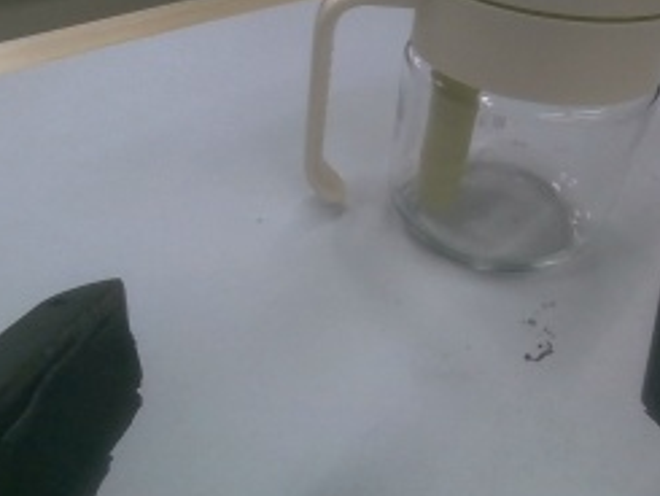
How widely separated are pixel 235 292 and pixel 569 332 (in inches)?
4.54

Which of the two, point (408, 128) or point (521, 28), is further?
point (408, 128)

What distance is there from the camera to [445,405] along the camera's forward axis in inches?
6.80

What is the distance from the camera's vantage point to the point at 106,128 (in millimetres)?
284

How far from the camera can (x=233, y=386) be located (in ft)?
0.572

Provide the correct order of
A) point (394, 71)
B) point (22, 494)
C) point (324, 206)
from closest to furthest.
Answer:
point (22, 494) < point (324, 206) < point (394, 71)

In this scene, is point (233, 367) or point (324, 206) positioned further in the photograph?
point (324, 206)

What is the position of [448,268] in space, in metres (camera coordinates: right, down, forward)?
(0.044, 0.008, 0.218)

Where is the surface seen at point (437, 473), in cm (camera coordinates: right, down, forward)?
(2.9, 6.1, 15.6)

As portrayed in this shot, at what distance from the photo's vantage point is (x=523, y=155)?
0.611 ft

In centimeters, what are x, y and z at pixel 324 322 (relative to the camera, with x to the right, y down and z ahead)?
(-0.2, 2.5, 19.6)

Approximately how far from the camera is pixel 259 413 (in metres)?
0.168

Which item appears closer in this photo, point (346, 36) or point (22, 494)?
point (22, 494)

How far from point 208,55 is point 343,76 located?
0.271 ft

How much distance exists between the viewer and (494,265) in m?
0.215

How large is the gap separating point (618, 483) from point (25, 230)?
0.718 ft

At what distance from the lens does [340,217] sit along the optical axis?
0.239 m

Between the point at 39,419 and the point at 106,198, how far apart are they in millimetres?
189

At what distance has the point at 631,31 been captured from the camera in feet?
0.520

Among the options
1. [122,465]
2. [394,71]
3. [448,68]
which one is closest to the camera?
[122,465]

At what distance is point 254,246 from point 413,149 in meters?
0.069

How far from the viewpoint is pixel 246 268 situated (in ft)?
0.701

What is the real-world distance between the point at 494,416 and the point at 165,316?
0.359ft
